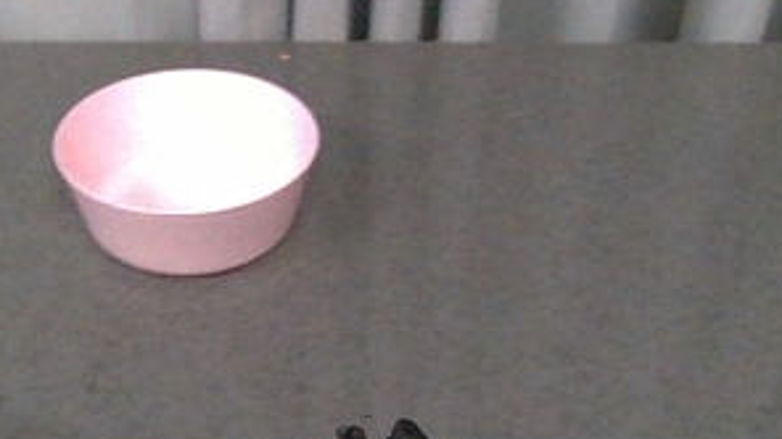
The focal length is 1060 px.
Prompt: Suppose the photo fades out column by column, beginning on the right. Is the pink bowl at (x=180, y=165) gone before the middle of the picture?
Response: no

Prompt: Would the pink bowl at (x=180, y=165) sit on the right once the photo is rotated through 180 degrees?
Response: yes

